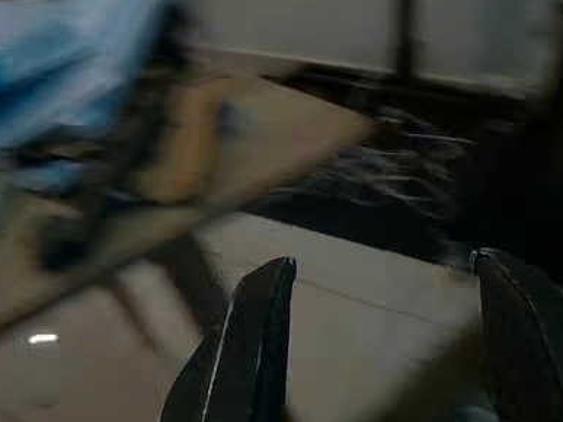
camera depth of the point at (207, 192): 38.3 centimetres
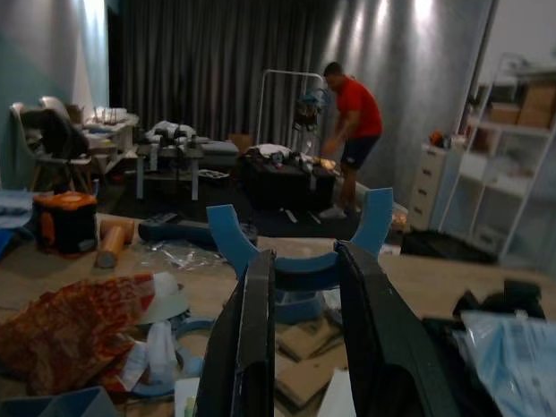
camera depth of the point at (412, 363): 6.5 centimetres
